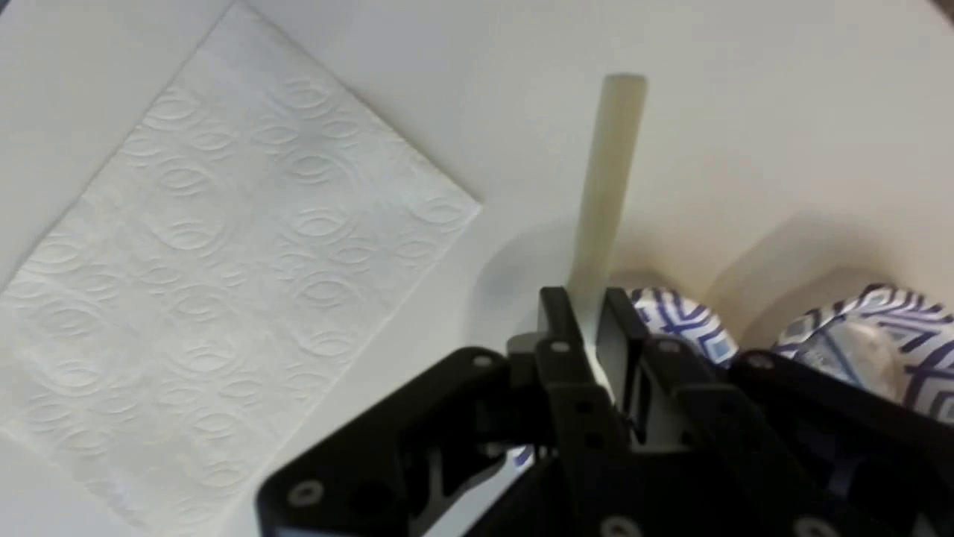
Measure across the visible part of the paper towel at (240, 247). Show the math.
Actual size ≈ 27.8 cm
Edges: (61, 467), (359, 103)
Size in pixels = √((359 − 61)² + (467 − 103)²) = 470 px
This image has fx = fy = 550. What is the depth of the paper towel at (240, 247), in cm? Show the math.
Distance from the camera = focal length × actual size ÷ size in pixels = 550 × 27.8 ÷ 470 = 32.5 cm
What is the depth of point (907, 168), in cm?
35.7
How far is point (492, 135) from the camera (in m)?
0.324
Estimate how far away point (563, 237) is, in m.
0.338
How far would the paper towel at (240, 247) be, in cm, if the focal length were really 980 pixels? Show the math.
Distance from the camera = focal length × actual size ÷ size in pixels = 980 × 27.8 ÷ 470 = 58.0 cm
